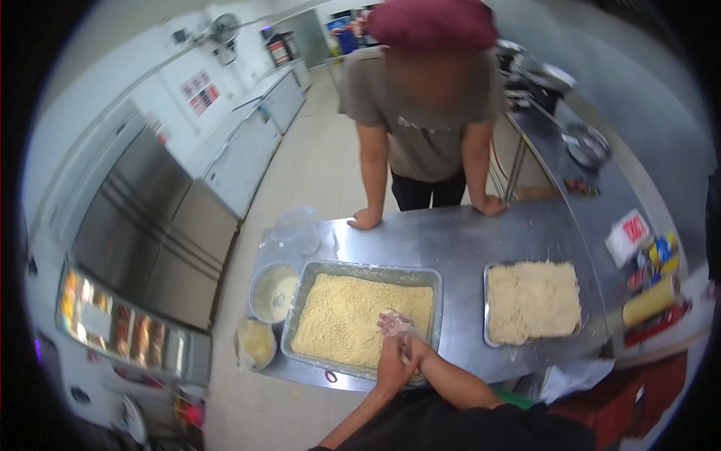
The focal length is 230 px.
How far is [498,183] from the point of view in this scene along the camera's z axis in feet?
5.75

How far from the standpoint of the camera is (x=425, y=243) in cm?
87.2

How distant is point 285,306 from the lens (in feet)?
2.77

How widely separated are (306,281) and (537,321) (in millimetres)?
768

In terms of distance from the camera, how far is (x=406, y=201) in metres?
1.26

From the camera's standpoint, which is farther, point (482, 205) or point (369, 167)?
point (482, 205)

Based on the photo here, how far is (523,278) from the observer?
2.011 feet

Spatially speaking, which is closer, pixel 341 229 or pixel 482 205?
pixel 482 205

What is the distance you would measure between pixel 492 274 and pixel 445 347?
288 mm

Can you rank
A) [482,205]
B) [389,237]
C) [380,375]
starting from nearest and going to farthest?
[380,375]
[482,205]
[389,237]

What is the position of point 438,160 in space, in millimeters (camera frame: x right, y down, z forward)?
(226, -235, 775)

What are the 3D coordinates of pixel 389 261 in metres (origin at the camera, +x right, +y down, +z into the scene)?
(0.056, 0.129, 0.858)

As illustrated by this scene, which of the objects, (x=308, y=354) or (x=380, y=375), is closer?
(x=380, y=375)

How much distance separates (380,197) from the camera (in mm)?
856

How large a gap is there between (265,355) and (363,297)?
0.41 m

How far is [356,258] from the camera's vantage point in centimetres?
89.8

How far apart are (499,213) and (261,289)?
1007 mm

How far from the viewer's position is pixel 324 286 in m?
0.77

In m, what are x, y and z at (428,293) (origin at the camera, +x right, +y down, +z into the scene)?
(0.174, 0.213, 0.706)

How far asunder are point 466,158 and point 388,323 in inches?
22.33

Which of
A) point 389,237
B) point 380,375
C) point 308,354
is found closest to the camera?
point 380,375

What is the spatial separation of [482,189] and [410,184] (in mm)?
452

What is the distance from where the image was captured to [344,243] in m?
0.95
